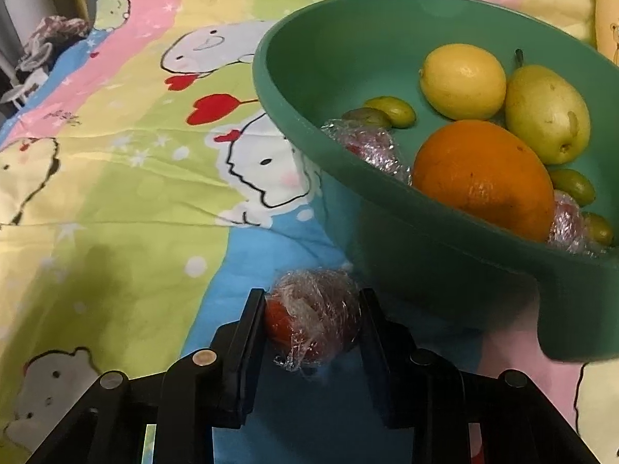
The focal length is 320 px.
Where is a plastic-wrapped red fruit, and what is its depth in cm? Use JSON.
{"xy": [314, 325], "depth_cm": 9.4}
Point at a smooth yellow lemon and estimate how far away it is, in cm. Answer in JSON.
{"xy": [462, 81], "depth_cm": 16.3}
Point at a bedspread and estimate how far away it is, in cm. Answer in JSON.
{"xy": [107, 183], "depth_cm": 18.8}
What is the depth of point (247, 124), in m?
0.207
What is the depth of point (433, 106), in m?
0.190
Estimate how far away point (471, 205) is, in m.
0.096
